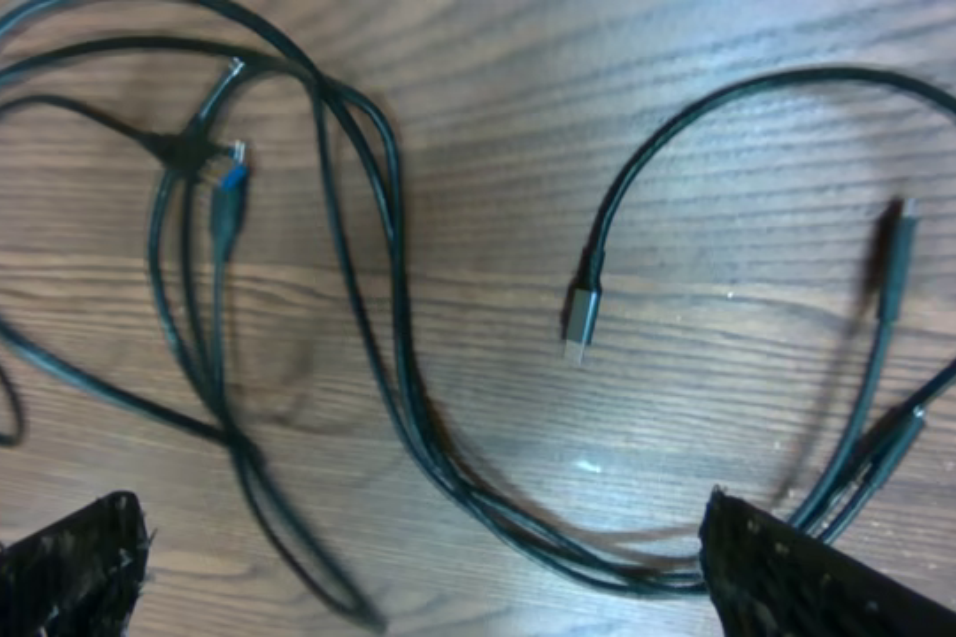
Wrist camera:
[request] Please estimate how far the plug @ (579, 319) lies ahead of the gripper tips along its pointing axis. No need to be exact.
[reply] 0.13 m
[request] The plug @ (579, 319), relative to the gripper: left side or right side?
[reply] right
